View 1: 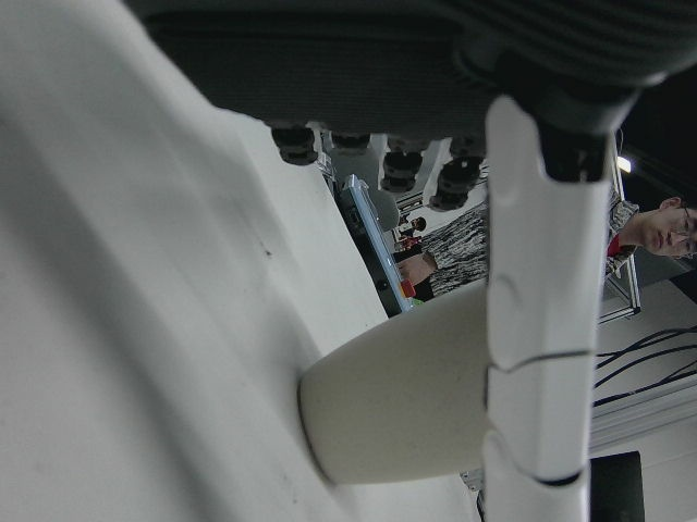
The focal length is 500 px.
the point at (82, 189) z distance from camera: 12.6 cm
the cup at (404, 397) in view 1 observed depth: 19.1 cm
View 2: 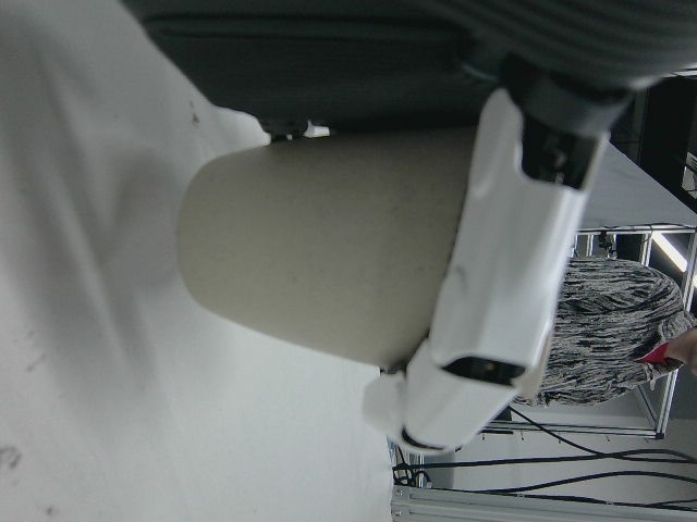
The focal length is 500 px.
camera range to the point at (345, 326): 11.6 cm
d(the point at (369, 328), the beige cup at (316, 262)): 2.0 cm
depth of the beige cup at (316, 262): 11.6 cm
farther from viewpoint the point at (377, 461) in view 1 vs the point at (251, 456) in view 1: the point at (377, 461) in view 1
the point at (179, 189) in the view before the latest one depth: 18.1 cm
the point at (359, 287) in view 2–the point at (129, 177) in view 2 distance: 10.1 cm
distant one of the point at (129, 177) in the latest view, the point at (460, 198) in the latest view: the point at (129, 177) in the latest view
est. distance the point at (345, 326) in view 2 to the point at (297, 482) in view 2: 25.0 cm
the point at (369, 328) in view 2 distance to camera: 11.3 cm
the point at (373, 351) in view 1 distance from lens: 20.5 cm
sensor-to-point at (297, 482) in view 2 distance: 32.8 cm
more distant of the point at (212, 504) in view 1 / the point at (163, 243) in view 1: the point at (163, 243) in view 1
